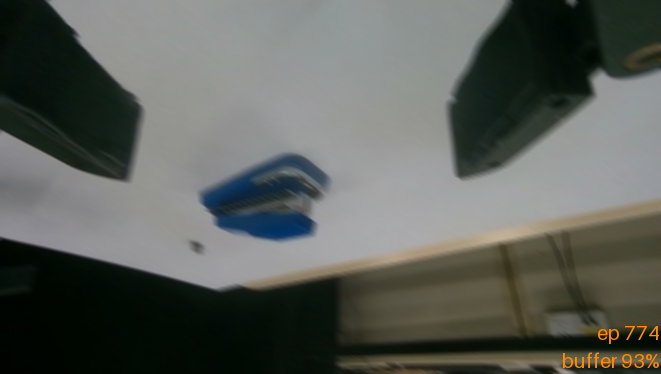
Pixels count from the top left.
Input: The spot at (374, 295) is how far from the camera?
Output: Approx. 179.9 cm
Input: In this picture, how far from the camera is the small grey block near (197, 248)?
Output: Approx. 48.2 cm
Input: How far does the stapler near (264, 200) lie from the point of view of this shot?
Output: Approx. 31.0 cm
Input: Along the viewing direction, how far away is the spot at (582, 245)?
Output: Approx. 123.0 cm
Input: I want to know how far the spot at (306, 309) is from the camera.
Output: Approx. 146.3 cm
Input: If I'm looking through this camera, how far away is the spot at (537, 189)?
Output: Approx. 32.5 cm
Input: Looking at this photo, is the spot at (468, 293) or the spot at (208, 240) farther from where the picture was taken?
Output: The spot at (468, 293)
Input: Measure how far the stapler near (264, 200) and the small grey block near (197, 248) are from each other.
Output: Approx. 22.9 cm
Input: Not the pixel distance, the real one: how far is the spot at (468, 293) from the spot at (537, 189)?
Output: Approx. 129.8 cm
